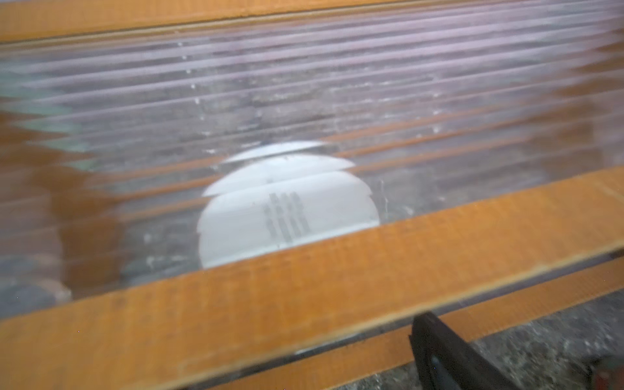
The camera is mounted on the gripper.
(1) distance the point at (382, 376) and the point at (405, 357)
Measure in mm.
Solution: 25 mm
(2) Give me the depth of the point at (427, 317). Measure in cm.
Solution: 8.6 cm
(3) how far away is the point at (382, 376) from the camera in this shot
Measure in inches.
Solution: 6.7 in
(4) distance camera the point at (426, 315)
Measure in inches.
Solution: 3.4 in
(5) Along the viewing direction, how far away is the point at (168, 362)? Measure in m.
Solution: 0.071 m
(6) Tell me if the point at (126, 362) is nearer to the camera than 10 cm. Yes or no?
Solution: Yes
